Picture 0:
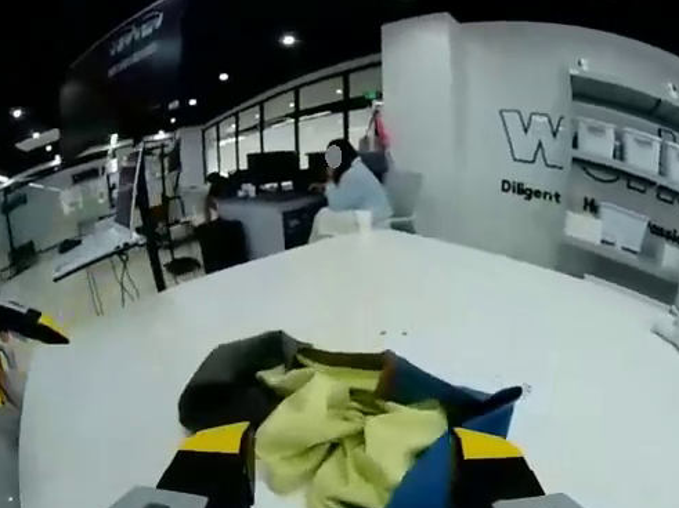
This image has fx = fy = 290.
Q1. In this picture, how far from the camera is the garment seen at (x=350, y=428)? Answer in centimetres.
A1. 21.8

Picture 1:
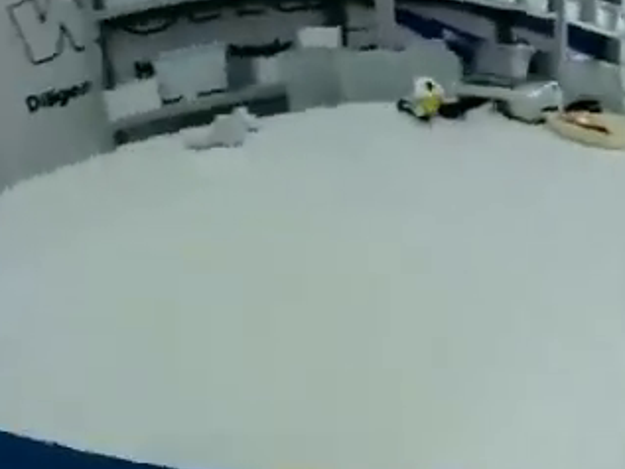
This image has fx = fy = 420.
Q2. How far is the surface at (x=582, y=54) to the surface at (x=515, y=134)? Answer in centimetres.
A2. 347.2

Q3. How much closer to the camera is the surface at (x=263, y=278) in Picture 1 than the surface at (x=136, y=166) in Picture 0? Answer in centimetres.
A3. 22.8

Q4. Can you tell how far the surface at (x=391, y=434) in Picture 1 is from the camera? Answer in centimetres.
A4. 20.0

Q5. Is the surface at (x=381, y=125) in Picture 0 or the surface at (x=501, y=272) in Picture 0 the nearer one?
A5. surface at (x=501, y=272) in Picture 0

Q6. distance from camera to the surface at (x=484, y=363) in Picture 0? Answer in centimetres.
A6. 35.1

